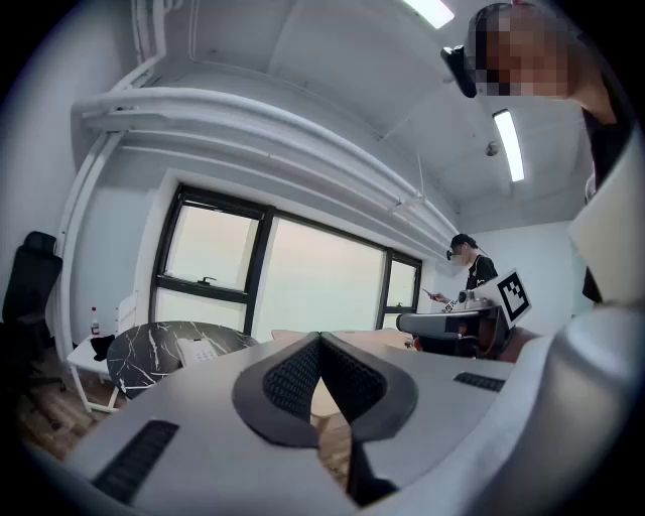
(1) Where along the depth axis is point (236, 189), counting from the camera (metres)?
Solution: 1.14 meters
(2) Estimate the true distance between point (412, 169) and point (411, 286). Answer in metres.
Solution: 1.87 meters
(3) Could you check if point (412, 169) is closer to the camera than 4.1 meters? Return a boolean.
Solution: true
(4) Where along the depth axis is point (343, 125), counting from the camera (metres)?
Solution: 1.35 meters
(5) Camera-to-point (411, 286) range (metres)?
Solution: 2.34 meters
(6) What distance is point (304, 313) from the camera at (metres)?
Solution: 1.55 meters
